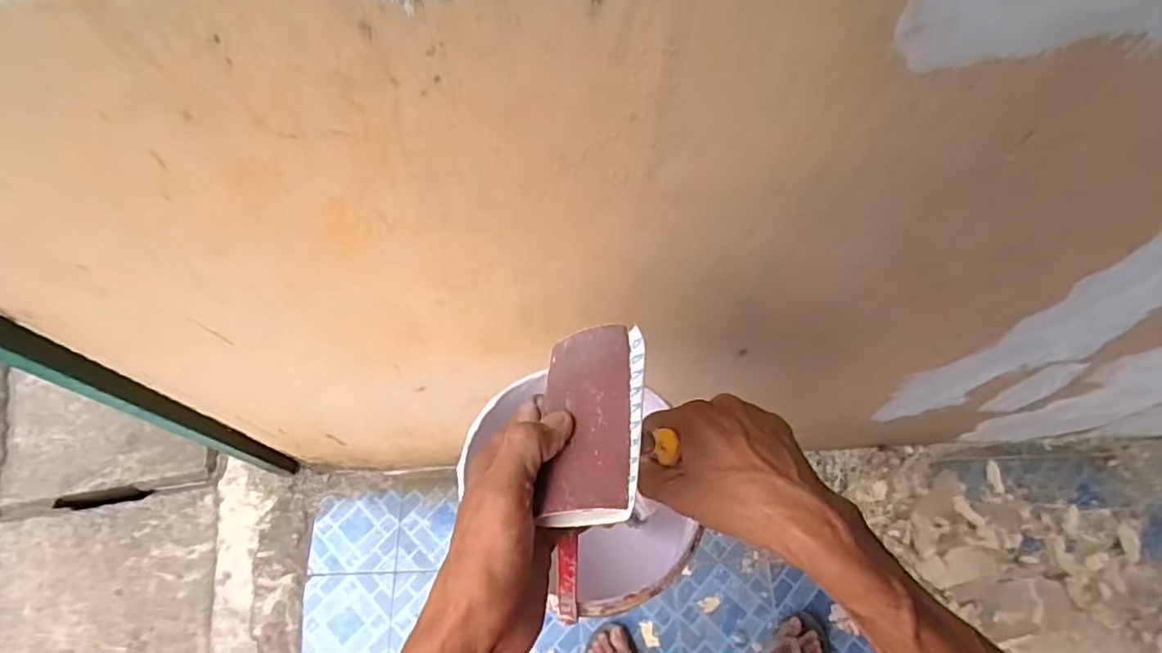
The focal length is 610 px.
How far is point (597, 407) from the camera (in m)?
0.298
